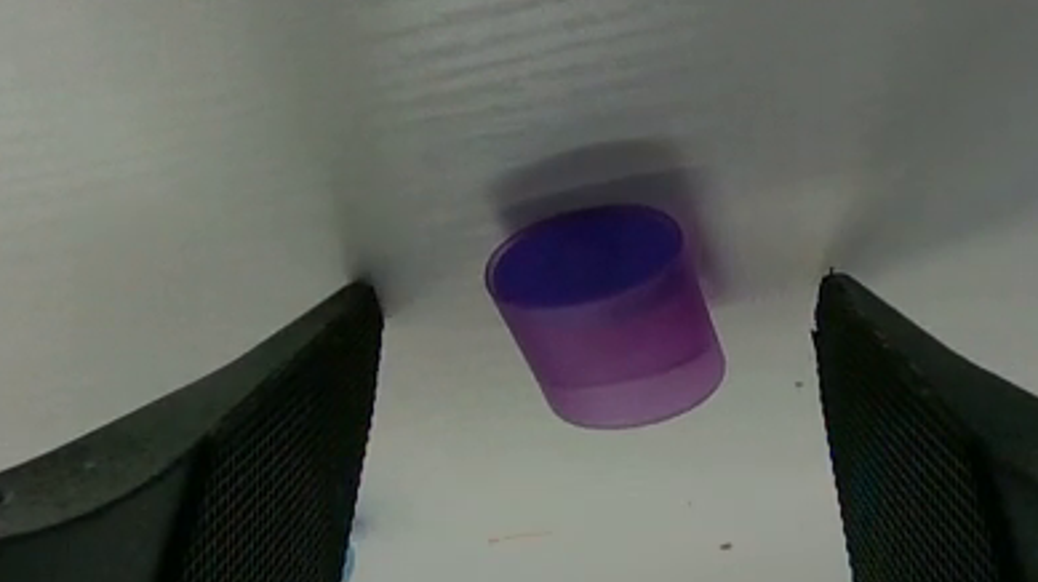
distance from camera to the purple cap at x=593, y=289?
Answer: 131 millimeters from the camera.
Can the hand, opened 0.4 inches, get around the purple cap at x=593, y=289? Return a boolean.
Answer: false
